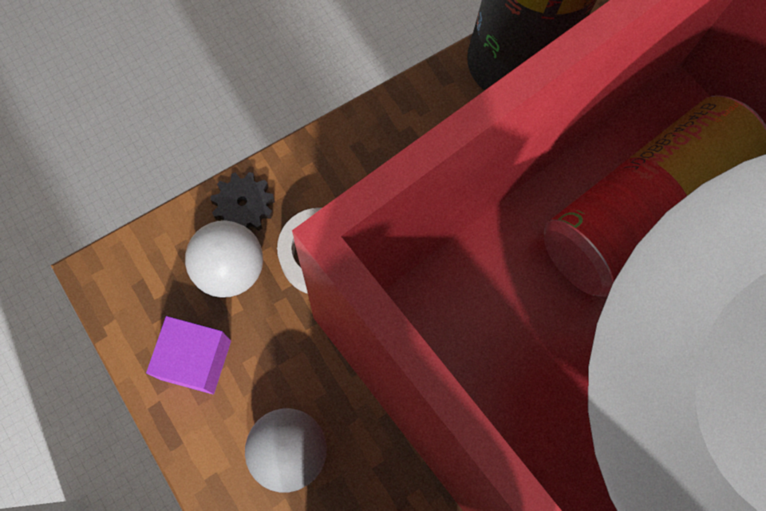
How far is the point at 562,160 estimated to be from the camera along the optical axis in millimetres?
471

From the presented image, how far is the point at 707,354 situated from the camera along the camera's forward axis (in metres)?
0.31

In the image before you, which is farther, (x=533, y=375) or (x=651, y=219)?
(x=533, y=375)

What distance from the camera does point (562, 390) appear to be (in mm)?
433

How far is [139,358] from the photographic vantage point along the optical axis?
431 mm

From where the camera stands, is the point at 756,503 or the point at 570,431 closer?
the point at 756,503

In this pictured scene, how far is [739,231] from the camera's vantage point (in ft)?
0.99

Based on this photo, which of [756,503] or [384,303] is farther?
[756,503]

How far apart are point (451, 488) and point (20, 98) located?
1.38m

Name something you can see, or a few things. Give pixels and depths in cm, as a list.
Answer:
- can (649, 190): 41.1 cm
- cube (189, 355): 40.1 cm

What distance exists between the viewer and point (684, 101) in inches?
19.11

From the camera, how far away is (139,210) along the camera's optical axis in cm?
142.1

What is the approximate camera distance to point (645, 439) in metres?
0.30

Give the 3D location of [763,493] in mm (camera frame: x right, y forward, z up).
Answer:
(152, 303, -95)

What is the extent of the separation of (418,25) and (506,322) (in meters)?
1.22

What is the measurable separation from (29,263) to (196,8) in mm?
603

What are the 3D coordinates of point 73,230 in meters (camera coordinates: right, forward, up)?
(-0.574, 1.406, 0.047)

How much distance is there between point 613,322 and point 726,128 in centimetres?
18.3
